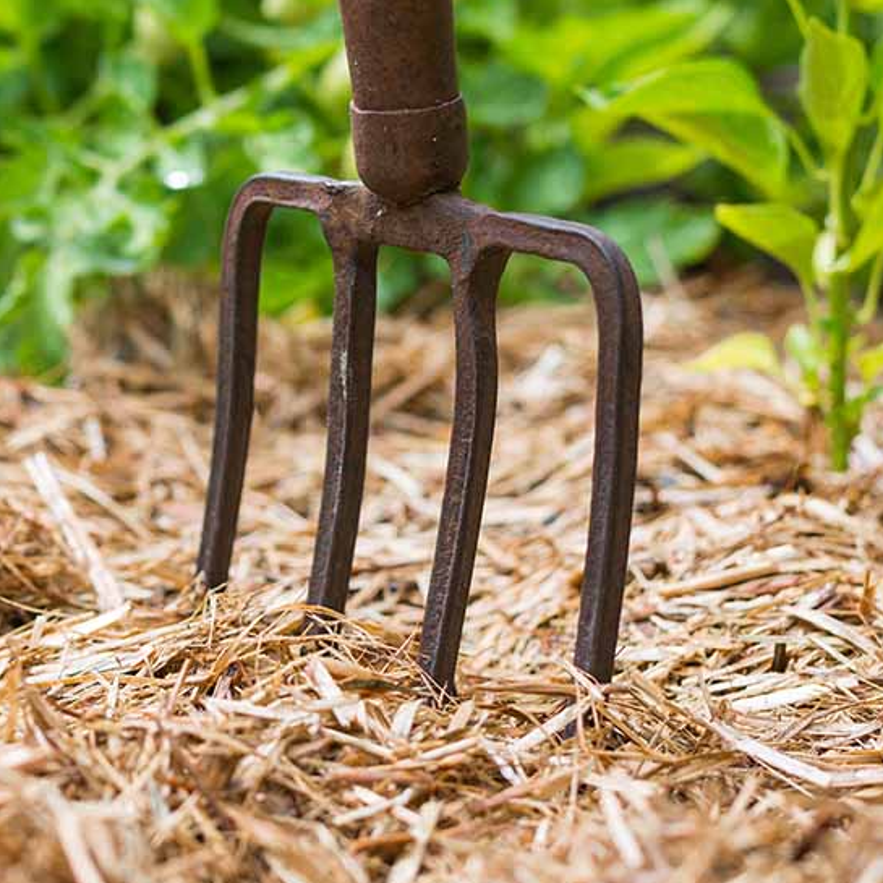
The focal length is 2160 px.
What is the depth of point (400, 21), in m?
0.844
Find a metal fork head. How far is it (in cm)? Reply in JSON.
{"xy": [475, 391], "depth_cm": 85.7}
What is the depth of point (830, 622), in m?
0.905
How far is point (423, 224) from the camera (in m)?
0.876
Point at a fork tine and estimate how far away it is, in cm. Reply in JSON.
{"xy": [465, 462], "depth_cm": 85.9}
